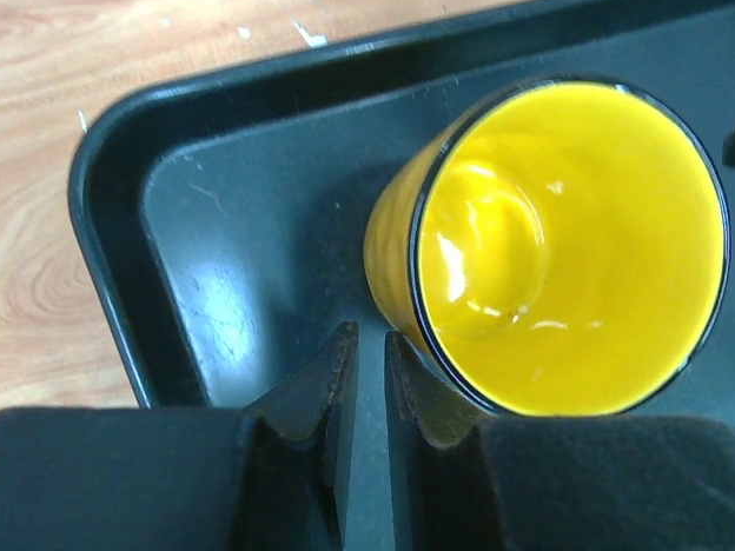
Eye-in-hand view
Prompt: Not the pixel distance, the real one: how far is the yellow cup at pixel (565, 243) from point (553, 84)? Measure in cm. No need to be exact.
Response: 7

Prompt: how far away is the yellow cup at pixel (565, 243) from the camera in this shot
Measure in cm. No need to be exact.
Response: 17

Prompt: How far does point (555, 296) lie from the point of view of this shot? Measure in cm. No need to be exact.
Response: 17

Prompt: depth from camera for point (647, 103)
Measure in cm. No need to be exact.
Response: 11

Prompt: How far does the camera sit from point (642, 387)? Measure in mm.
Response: 121

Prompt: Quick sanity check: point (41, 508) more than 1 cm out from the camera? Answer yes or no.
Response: Yes

